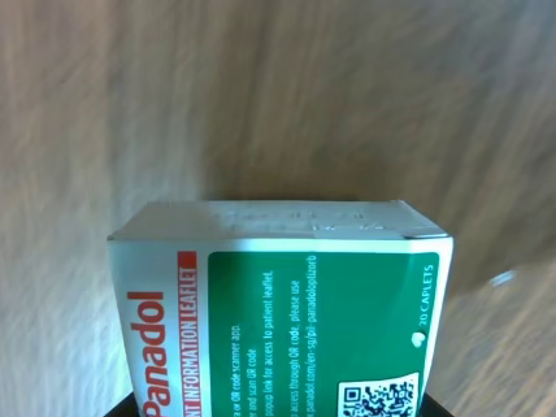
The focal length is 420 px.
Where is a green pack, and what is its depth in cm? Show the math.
Location: (279, 292)
Endpoints: (124, 333), (435, 333)
Size in pixels = 435 - 124 = 311 px
Actual size ≈ 4.7 cm
Depth = focal length * actual size / size in pixels = 420 * 4.7 / 311 = 6.3 cm
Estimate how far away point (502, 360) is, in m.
0.109
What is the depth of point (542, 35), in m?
0.075
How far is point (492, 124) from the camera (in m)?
0.083
